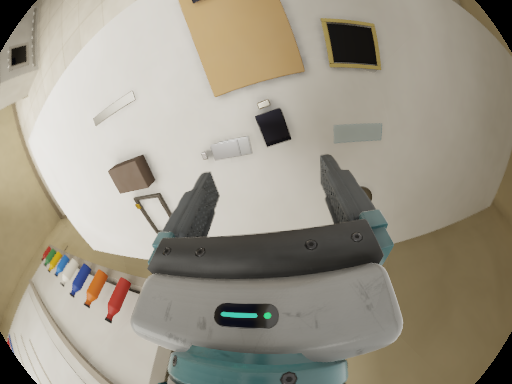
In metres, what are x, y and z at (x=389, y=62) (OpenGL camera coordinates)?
(0.202, 0.196, -0.158)

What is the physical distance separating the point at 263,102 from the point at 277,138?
58 millimetres

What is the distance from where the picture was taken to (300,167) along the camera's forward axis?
281 millimetres

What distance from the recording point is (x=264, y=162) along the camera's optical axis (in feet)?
0.921

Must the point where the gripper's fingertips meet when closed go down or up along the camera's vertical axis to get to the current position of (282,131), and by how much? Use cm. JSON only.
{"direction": "up", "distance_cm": 7.4}

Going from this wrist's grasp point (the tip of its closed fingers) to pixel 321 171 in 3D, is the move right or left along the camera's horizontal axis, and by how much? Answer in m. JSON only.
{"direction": "right", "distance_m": 0.046}

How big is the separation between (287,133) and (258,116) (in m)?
0.049

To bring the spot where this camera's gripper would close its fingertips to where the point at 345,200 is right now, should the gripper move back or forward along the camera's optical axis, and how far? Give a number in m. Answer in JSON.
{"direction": "back", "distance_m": 0.065}

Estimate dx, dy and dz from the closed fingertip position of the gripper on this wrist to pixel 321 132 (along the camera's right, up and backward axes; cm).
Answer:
(9.0, 7.6, -9.0)

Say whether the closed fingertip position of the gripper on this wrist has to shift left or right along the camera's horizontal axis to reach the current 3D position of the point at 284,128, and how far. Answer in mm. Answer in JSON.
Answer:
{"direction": "right", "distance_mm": 32}

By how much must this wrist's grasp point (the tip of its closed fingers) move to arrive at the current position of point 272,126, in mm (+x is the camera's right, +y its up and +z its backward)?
(15, 80, -86)

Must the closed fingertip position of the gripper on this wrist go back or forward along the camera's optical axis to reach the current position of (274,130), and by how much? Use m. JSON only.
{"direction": "forward", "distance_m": 0.090}

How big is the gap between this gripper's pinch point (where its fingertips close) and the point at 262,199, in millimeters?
174

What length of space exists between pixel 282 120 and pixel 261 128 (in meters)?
0.032

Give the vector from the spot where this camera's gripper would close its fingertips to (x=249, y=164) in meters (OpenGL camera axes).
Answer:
(-0.020, 0.031, -0.132)

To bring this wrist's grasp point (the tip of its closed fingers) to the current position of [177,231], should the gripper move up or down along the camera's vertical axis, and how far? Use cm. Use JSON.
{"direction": "down", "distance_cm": 3.7}

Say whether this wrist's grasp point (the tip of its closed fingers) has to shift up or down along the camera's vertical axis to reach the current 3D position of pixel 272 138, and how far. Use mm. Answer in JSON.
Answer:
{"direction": "up", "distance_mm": 65}

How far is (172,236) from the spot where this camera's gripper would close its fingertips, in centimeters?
9.3

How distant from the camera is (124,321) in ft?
1.503

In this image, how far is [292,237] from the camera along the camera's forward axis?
6.4 centimetres
